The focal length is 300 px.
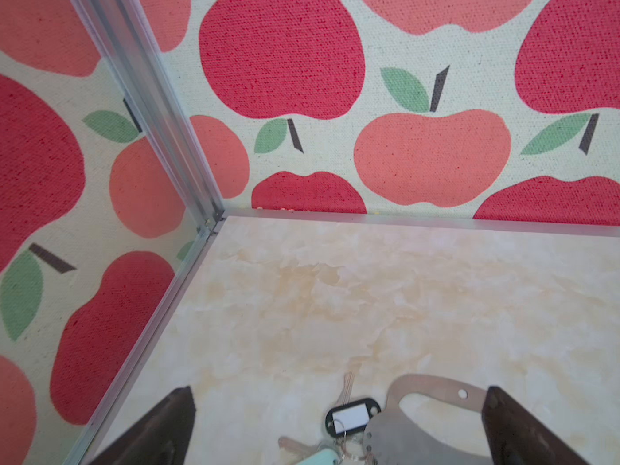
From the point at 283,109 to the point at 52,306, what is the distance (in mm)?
300

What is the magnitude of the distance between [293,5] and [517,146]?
0.28 meters

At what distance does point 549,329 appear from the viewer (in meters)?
0.27

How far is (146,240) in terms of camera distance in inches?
16.10

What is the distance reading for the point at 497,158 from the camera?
34.2 centimetres

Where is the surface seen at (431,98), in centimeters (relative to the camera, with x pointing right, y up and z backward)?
(13.5, 13.9, -31.7)

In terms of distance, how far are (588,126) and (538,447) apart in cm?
37.4

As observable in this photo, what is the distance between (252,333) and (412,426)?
176mm

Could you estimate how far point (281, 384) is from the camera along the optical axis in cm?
28.6

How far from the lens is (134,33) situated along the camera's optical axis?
33.6 cm

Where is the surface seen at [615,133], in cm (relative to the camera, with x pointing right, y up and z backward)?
(33.2, 10.1, -29.2)

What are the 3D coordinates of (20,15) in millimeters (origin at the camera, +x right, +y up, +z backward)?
(-240, 169, -270)

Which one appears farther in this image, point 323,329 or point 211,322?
point 211,322

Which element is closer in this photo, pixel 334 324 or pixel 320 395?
pixel 320 395

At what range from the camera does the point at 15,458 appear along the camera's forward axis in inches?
11.15

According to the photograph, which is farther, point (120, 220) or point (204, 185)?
point (204, 185)

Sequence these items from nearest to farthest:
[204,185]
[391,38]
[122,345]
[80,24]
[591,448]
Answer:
1. [591,448]
2. [391,38]
3. [80,24]
4. [122,345]
5. [204,185]

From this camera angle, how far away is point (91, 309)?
0.34 m

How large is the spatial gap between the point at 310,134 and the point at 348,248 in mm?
146

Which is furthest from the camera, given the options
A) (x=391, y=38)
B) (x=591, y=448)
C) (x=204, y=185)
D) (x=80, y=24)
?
(x=204, y=185)

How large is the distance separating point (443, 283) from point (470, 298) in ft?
0.10

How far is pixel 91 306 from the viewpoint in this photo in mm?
341

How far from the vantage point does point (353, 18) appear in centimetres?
28.6
